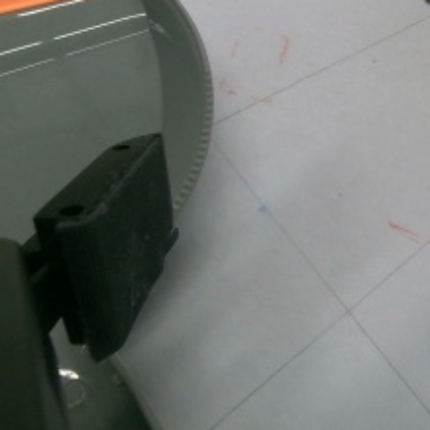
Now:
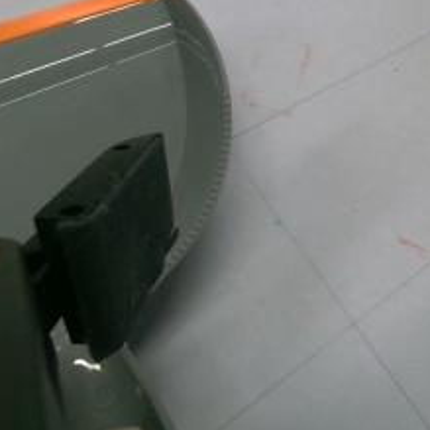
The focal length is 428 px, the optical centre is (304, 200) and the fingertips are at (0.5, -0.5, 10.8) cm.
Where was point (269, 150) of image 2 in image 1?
[251, 136]
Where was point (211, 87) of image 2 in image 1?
[189, 75]
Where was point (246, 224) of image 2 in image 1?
[228, 211]
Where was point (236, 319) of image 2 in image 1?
[222, 310]
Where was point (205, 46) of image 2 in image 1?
[182, 35]
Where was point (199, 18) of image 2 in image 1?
[180, 7]
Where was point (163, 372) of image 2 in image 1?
[143, 370]
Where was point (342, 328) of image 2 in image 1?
[336, 317]
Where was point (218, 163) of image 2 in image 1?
[197, 152]
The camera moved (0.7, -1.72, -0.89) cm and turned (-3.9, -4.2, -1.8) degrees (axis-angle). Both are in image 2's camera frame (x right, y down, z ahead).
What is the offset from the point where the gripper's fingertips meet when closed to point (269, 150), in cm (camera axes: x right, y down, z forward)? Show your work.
Match in image 1: (251, 136)
Lens distortion: small
Without the rotation = (251, 136) rotated by (3.9, 4.2, 1.8) degrees = (285, 105)
Disparity in y = 105 - 150 = -45 px
Pixels from centre = 105 - 200 = -95 px
Depth = (focal length * move down - pixels from centre * move ahead) / disparity = (428 * (-1.72) - (-95) * (-0.89)) / (-45) = (-736.16 - 84.55) / (-45) = -820.71 / (-45) = 18.2 cm
Right of the camera = (x - centre x) * depth / focal length = (269 - 304) * 18.2 / 428 = -1.5 cm
Down from the camera = (y - centre y) * depth / focal length = (150 - 200) * 18.2 / 428 = -2.1 cm
From the fingertips = (right, down, depth) - fingertips = (-1.5, -2.1, 18.2) - (0.5, -0.5, 10.8) = (-2.0, -1.6, 7.4) cm
Is that point where the fingertips would close? no
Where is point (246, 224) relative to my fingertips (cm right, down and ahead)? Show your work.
Match in image 1: (228, 211)
Lens distortion: small
Without the rotation = (228, 211) rotated by (3.9, 4.2, 1.8) degrees = (260, 180)
Disparity in y = 180 - 224 = -44 px
Pixels from centre = 180 - 200 = -20 px
Depth = (focal length * move down - pixels from centre * move ahead) / disparity = (428 * (-1.72) - (-20) * (-0.89)) / (-44) = (-736.16 - 17.8) / (-44) = -753.96 / (-44) = 17.1 cm
Right of the camera = (x - centre x) * depth / focal length = (246 - 304) * 17.1 / 428 = -2.3 cm
Down from the camera = (y - centre y) * depth / focal length = (224 - 200) * 17.1 / 428 = 1.0 cm
From the fingertips = (right, down, depth) - fingertips = (-2.3, 1.0, 17.1) - (0.5, -0.5, 10.8) = (-2.8, 1.5, 6.3) cm
Is that point where the fingertips would close? no
